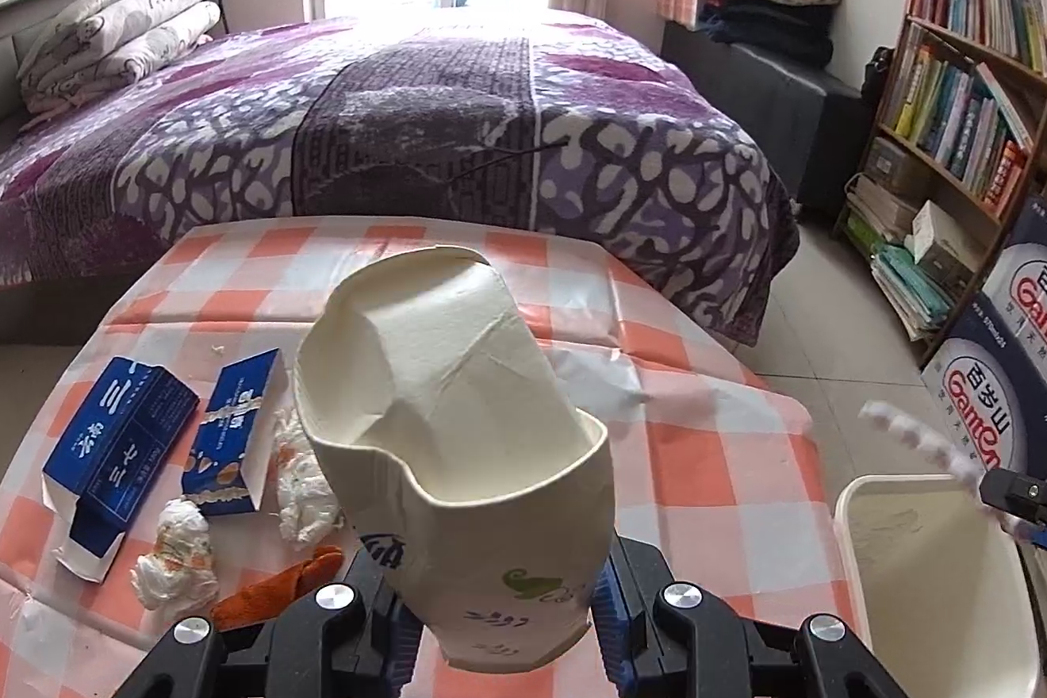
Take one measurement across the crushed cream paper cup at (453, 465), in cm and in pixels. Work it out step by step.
Real span ≈ 3.8 cm
Edge pixels: (358, 532), (560, 391)
Span in the image = √((560 - 358)² + (532 - 391)²) = 246 px
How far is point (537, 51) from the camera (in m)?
0.70
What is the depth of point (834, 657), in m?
0.06
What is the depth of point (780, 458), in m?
0.29
